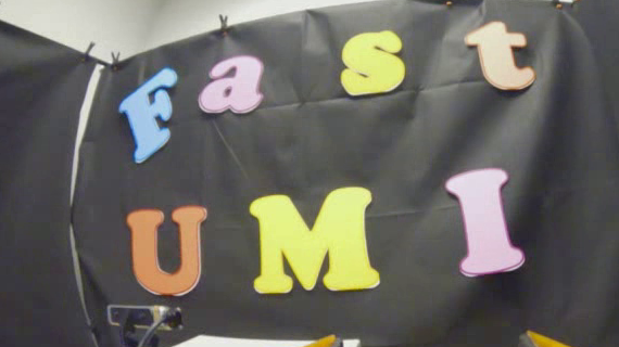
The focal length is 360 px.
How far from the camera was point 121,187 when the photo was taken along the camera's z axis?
1.14m

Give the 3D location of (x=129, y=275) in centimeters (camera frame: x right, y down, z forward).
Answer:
(-64.9, 36.0, 103.4)

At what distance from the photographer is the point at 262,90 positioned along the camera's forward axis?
1.09 m

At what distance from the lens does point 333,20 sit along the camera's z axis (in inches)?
43.48

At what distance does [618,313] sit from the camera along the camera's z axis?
1.833ft

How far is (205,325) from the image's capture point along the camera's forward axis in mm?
918

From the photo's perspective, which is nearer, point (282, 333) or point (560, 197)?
point (560, 197)

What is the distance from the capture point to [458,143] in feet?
2.83

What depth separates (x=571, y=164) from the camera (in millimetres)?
734

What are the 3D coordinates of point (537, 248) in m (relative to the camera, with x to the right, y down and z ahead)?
(0.567, 0.215, 0.718)

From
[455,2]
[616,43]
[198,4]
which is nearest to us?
[616,43]

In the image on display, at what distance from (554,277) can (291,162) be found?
2.657 feet

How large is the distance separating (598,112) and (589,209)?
34.0 centimetres

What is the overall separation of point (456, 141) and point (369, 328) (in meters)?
0.61

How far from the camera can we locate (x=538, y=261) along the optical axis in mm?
708

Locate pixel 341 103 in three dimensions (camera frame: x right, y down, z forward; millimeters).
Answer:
(87, -236, 1012)

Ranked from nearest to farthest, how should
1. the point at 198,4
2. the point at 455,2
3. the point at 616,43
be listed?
the point at 616,43, the point at 455,2, the point at 198,4

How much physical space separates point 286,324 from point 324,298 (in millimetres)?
141

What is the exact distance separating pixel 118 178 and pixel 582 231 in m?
1.50

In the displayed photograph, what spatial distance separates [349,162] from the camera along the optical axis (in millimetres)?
963

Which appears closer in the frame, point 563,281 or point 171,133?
point 563,281

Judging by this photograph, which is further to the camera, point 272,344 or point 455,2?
point 455,2

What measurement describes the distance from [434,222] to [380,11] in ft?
2.70
